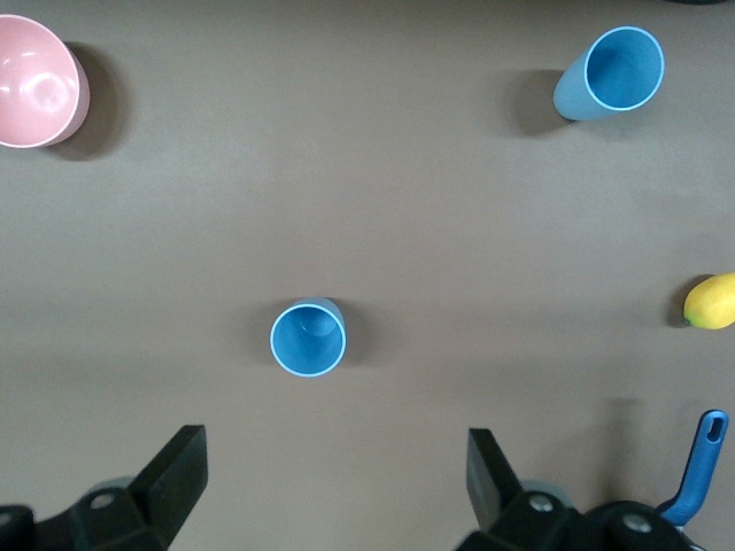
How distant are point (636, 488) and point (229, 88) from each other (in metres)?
0.742

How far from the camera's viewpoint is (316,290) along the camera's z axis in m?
0.560

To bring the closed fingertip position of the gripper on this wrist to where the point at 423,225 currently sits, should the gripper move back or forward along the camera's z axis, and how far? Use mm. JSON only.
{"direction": "forward", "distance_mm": 384}

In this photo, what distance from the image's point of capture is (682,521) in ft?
1.690

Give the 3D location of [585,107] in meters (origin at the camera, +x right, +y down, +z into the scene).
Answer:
(0.231, -0.183, 0.474)

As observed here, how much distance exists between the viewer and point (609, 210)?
547mm

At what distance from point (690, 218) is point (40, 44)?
0.786 m

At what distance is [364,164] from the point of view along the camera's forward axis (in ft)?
1.762

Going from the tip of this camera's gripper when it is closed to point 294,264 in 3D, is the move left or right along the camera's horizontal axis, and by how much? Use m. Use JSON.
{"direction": "left", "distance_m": 0.084}

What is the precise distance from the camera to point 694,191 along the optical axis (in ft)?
1.784

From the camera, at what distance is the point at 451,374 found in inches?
22.70

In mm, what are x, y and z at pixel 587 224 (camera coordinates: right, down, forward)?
(269, -66, 549)

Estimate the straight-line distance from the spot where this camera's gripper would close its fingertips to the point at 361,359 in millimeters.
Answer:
412

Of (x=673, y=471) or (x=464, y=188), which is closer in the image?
(x=464, y=188)

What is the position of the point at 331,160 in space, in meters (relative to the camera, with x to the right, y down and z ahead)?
(-0.047, -0.141, 0.536)

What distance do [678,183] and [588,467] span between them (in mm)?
387

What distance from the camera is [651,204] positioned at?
54.6 cm

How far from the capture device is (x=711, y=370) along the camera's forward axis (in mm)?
577

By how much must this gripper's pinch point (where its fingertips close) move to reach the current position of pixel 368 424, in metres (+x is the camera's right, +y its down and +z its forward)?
(0.008, 0.134, 0.422)

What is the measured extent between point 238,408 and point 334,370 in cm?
13.8

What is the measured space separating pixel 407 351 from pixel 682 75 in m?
0.470

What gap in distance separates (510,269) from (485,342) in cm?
9.9

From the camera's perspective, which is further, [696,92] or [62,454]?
[62,454]

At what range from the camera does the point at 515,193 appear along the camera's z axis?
0.543 meters
